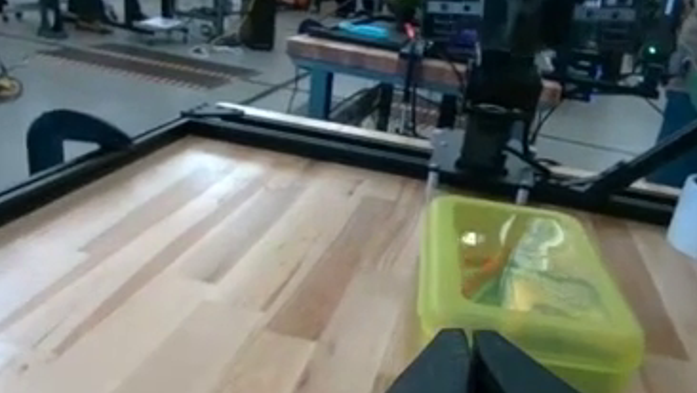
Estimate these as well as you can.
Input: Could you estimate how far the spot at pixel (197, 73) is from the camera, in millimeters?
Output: 5120 millimeters
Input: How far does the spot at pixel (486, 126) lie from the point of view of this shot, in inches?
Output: 28.3 inches
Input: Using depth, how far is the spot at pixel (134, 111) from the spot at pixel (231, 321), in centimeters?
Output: 378.3 centimeters
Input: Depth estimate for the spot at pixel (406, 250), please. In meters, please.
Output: 0.553 meters
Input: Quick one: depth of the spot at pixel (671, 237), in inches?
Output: 25.2 inches
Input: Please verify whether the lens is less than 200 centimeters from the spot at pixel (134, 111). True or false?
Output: false
